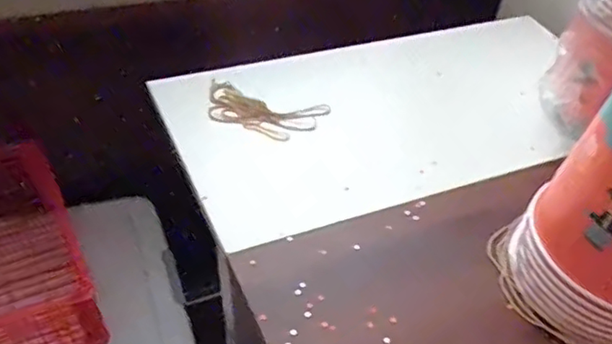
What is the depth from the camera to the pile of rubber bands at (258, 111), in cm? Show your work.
Edge pixels: (209, 87), (329, 114)
True span across the view ~ 13.8 cm
Span in pixels = sqrt((329 - 209)**2 + (114 - 87)**2) = 123 px
Focal length ~ 570 px
Distance = focal length * true span / span in pixels = 570 * 13.8 / 123 = 64.0 cm
